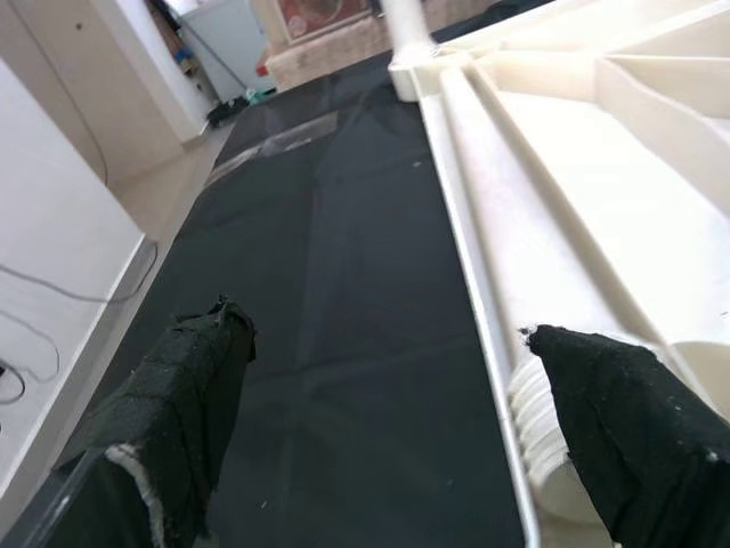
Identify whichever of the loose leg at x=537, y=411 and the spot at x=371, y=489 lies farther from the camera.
the spot at x=371, y=489
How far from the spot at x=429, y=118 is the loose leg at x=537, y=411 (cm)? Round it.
roughly 30 cm
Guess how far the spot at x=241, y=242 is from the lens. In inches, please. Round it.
roughly 14 in
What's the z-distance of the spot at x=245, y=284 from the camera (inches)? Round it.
roughly 12 in
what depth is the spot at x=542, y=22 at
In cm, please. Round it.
roughly 41 cm
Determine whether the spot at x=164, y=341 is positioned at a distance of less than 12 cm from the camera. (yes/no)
yes
